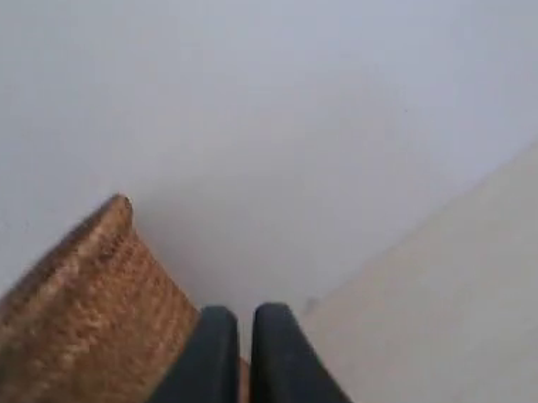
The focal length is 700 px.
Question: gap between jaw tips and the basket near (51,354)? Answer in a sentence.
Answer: The distance separating the basket near (51,354) from the fingertips is 41.9 centimetres.

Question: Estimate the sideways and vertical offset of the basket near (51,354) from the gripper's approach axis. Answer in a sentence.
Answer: To center the basket near (51,354) on the tool axis, the gripper moves 13.5 centimetres left and 22.9 centimetres down.

